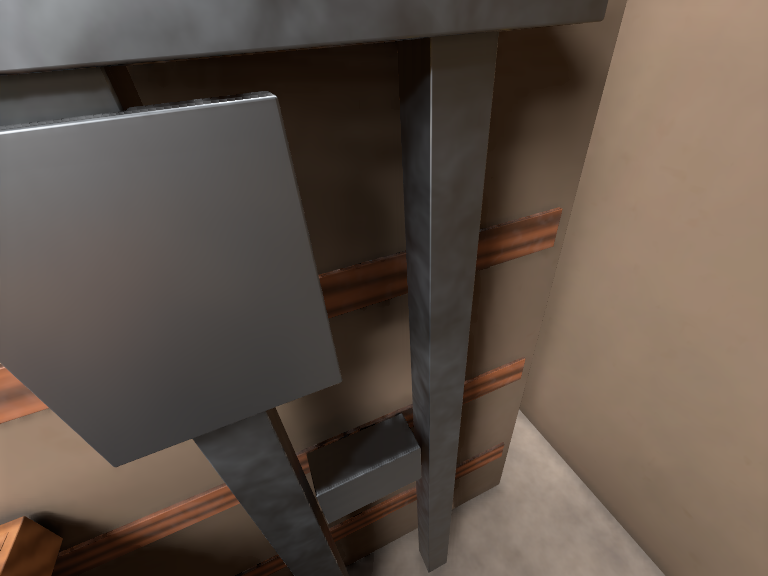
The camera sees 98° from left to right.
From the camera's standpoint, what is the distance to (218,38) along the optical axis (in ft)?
0.548

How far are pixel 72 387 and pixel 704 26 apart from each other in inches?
36.05

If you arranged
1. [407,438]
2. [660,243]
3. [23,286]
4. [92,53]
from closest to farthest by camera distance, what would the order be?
1. [92,53]
2. [23,286]
3. [407,438]
4. [660,243]

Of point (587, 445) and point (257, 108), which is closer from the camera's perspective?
point (257, 108)

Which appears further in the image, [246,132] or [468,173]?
[468,173]

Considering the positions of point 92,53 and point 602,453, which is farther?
point 602,453

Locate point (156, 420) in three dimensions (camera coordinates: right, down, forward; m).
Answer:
(-0.183, 0.107, 0.271)

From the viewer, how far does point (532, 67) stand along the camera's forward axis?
401 mm

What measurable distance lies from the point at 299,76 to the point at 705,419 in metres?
0.963

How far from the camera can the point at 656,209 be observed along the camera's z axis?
671 mm

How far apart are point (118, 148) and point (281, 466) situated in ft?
1.190

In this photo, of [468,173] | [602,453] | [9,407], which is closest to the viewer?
[468,173]

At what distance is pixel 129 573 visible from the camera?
60.2cm

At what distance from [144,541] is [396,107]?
769 millimetres

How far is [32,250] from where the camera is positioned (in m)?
0.182

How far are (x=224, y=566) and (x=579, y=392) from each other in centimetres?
101.1

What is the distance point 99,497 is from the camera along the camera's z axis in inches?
19.05

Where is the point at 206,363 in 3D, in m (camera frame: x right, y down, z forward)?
(-0.138, 0.059, 0.262)

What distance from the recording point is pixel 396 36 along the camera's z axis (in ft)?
0.646

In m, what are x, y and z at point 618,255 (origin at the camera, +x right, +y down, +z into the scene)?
(0.538, -0.075, 0.773)

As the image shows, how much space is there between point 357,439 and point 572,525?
35.58 inches

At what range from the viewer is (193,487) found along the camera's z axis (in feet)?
1.805

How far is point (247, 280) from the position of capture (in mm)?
239
